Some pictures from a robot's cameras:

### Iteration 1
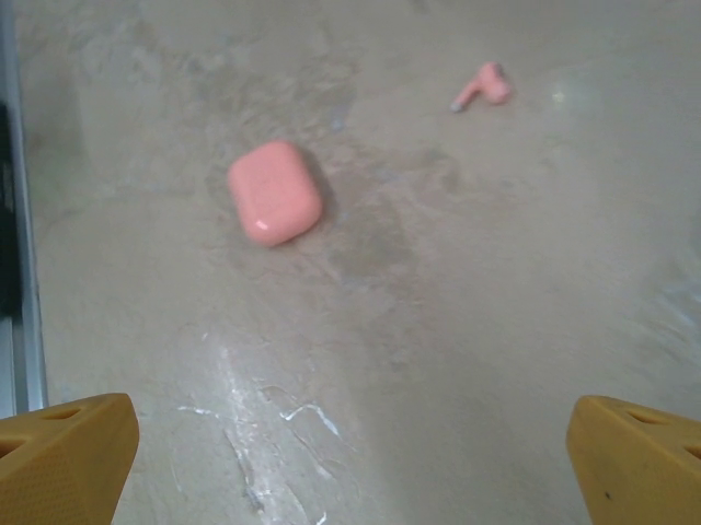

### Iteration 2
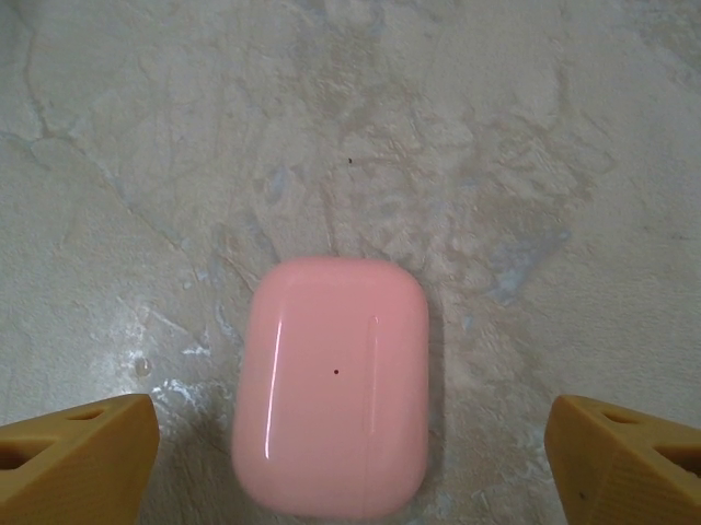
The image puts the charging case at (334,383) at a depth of 9.7 centimeters.
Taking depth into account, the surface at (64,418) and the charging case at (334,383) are 5.2 centimeters apart.
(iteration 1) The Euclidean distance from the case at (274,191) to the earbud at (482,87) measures 13.0 centimeters.
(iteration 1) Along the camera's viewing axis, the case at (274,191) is 23.1 centimeters out.
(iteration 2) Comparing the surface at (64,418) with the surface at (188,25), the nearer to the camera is the surface at (64,418).
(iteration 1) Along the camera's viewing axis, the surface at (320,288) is 22.4 centimeters out.
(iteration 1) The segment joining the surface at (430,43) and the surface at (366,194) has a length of 11.4 centimeters.
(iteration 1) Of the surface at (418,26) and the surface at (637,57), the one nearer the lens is the surface at (637,57).
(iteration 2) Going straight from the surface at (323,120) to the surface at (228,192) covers 4.1 centimeters.
